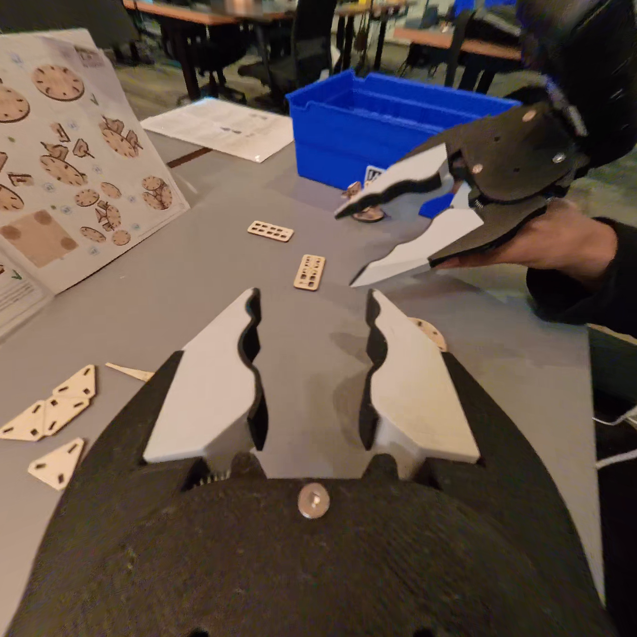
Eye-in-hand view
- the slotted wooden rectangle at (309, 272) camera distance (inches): 11.6
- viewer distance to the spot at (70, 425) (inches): 7.4
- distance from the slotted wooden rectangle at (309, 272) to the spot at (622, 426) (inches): 13.9
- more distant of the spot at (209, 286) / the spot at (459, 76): spot at (459, 76)
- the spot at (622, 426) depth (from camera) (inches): 10.6
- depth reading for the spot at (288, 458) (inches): 7.3
